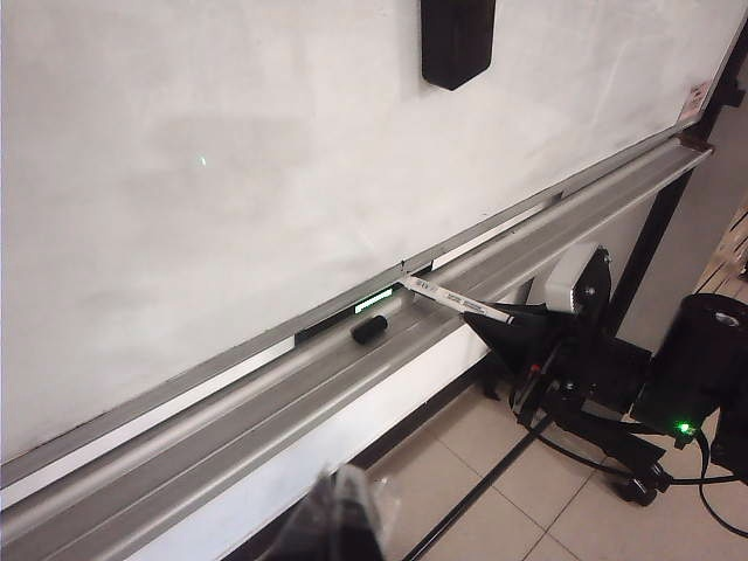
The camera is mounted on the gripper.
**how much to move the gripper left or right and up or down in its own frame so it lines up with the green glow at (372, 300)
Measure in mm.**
left by 6 millimeters, then down by 180 millimeters

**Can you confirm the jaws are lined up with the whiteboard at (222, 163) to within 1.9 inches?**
nope

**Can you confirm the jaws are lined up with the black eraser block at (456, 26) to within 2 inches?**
nope

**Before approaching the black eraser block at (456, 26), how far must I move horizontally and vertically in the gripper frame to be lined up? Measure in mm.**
right by 54 millimeters, then up by 57 millimeters

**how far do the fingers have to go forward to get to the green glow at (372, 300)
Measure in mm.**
367 millimeters

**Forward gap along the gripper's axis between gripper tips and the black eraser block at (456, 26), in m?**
0.326 meters

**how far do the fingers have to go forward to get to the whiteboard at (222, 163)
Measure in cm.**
23.7 centimeters

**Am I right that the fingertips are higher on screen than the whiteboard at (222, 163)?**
nope

